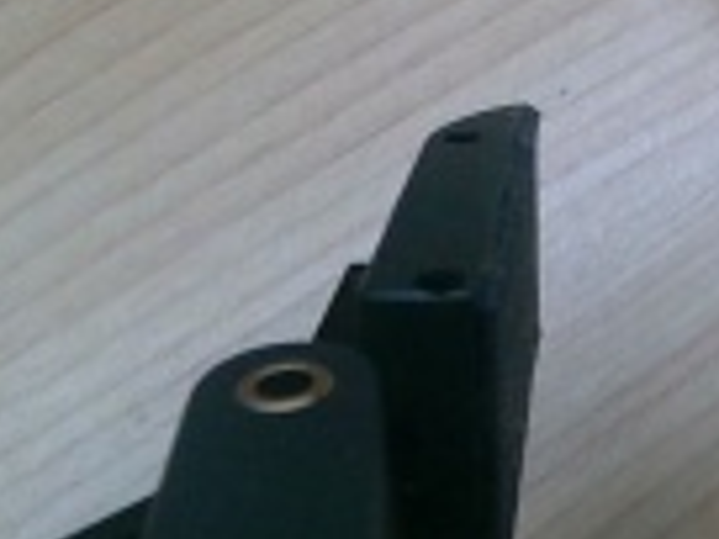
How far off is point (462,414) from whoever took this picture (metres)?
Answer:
About 0.078 m.
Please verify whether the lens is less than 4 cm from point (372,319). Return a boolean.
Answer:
False
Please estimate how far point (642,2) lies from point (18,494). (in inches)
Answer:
About 4.1 in.
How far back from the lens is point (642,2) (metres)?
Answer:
About 0.161 m.
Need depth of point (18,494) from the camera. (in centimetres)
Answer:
About 14.9 cm.
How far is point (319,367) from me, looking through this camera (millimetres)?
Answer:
About 75 mm.
